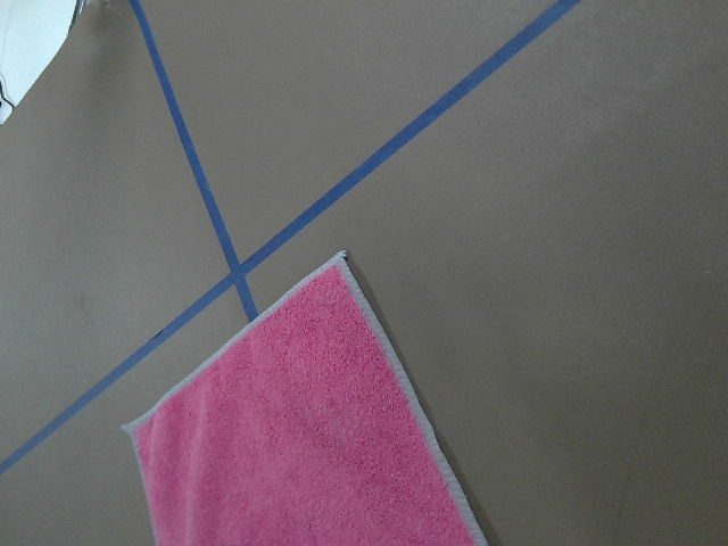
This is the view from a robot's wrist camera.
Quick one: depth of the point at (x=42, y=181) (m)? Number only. 0.573
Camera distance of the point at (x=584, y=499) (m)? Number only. 0.248
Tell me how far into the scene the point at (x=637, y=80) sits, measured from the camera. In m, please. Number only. 0.269
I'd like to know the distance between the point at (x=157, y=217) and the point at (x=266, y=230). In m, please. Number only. 0.130
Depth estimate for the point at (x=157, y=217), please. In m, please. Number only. 0.456
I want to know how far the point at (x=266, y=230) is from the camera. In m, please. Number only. 0.386
